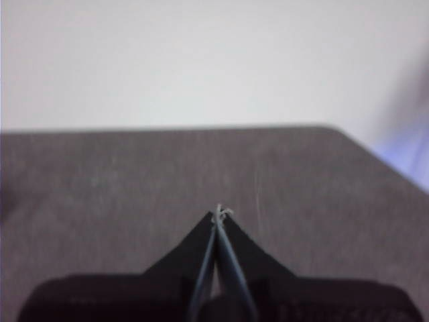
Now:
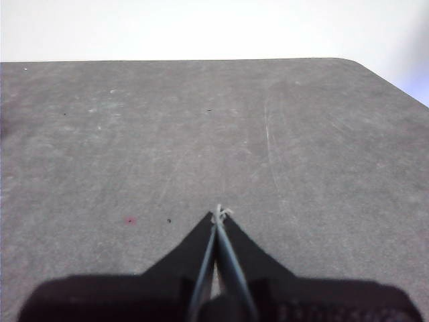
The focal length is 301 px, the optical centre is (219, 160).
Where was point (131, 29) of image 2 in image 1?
[133, 103]
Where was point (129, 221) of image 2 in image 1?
hidden
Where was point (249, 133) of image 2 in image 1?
[240, 202]
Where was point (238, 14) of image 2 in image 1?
[229, 90]
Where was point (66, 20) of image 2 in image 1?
[73, 95]
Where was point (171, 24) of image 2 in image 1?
[170, 99]
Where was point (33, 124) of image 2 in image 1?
[38, 196]
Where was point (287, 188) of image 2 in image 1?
hidden
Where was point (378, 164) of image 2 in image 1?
[359, 234]
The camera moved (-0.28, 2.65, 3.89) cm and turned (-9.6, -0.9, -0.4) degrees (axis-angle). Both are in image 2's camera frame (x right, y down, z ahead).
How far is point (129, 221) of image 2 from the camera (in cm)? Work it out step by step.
In image 1: hidden, so can't triangulate
Depth by eye: about 28.9 cm
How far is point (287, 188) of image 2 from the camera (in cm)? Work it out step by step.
In image 1: hidden, so can't triangulate
Depth by eye: about 33.6 cm
